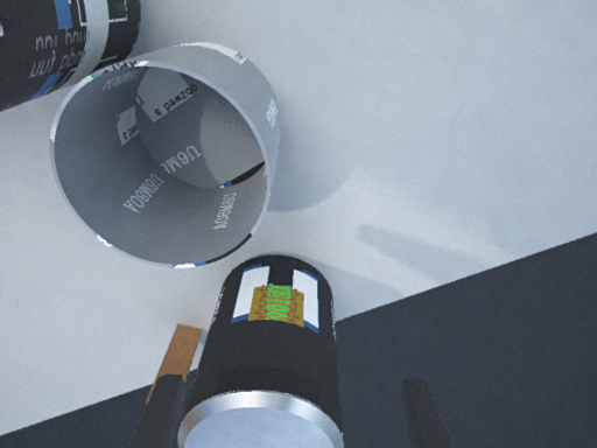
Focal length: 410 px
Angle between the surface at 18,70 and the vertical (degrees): 0
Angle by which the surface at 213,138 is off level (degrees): 0
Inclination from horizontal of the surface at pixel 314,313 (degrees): 90
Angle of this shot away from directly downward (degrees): 29
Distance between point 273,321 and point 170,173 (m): 0.101
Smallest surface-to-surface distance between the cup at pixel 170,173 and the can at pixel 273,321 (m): 0.045
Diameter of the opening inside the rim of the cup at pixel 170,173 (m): 0.078
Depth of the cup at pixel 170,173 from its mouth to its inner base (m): 0.076
